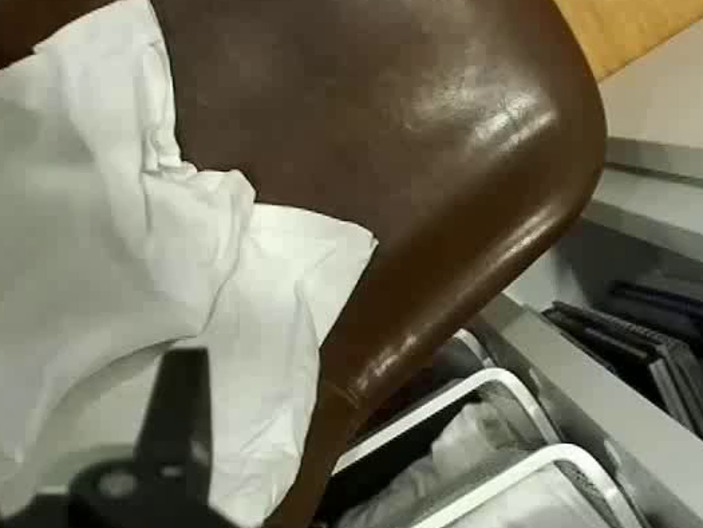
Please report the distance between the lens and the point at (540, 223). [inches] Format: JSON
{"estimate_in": 34.5}
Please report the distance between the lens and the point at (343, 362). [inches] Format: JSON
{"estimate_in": 34.6}
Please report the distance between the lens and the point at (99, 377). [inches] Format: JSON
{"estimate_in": 24.8}
